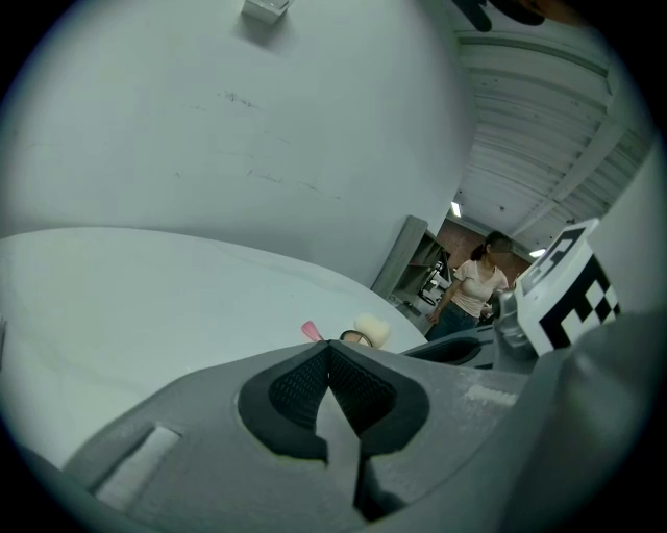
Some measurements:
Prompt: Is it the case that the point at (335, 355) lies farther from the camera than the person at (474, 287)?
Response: no

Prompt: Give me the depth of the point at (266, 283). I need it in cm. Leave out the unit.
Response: 26.0

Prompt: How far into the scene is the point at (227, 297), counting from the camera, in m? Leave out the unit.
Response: 0.194

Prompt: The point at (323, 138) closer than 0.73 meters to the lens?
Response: yes

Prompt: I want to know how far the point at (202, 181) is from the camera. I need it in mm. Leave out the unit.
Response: 262

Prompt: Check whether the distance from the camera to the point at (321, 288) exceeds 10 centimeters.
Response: yes

